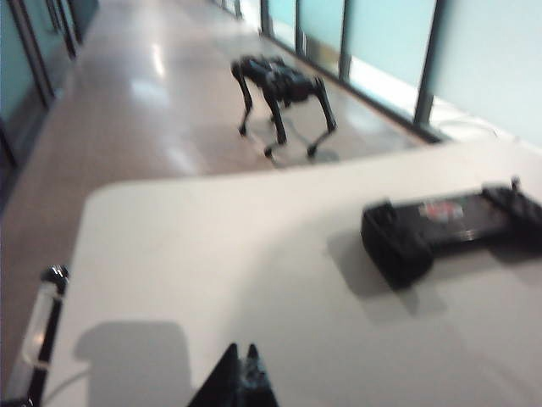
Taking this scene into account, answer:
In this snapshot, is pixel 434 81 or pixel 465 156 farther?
pixel 434 81

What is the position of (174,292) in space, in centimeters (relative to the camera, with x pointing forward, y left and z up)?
(39.3, 10.6, -8.9)

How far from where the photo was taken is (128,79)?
10.931 ft

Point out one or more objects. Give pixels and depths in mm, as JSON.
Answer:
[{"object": "remote control", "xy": [449, 224], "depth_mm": 440}]

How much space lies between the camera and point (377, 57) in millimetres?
2665

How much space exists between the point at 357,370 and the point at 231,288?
146 mm

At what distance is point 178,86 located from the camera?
3194 mm

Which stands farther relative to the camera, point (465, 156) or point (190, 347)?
point (465, 156)

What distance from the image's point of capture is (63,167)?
81.32 inches

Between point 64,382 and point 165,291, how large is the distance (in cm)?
11.5

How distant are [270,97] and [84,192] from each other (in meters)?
1.00

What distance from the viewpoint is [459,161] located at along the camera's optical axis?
0.63 metres

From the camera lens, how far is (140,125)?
99.32 inches

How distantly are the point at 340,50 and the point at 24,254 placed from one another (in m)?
2.61

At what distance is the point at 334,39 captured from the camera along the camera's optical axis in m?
3.17

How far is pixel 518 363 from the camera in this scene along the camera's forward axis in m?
0.33

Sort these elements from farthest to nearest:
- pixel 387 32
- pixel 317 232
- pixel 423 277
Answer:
pixel 387 32 > pixel 317 232 > pixel 423 277

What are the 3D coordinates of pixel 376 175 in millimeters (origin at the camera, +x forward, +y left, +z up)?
(588, -150, 44)
